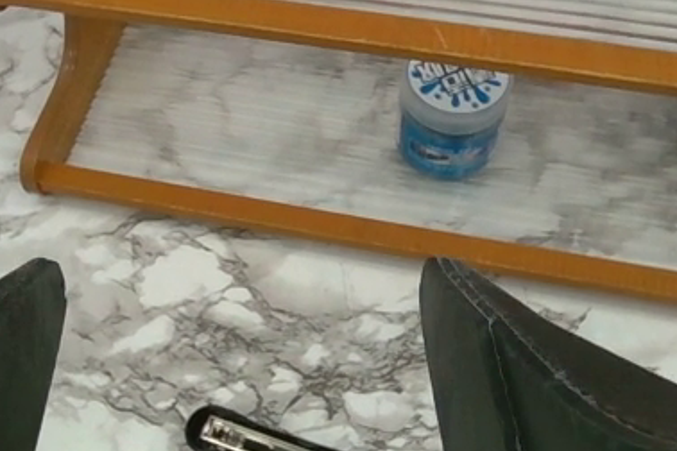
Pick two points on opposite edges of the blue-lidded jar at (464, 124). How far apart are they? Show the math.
Real size: about 5.8 cm
Edge pixels: (402, 115), (499, 129)
Size in pixels = sqrt((499 - 402)^2 + (129 - 115)^2) = 98 px
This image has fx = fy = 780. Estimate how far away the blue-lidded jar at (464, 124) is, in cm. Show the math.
Distance from the camera = focal length * real size / size in pixels = 780 * 5.8 / 98 = 46.2 cm
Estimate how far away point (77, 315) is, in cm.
48.2
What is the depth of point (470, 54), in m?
0.373
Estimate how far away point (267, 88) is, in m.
0.563
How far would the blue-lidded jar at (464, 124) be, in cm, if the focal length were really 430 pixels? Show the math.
Distance from the camera = focal length * real size / size in pixels = 430 * 5.8 / 98 = 25.4 cm
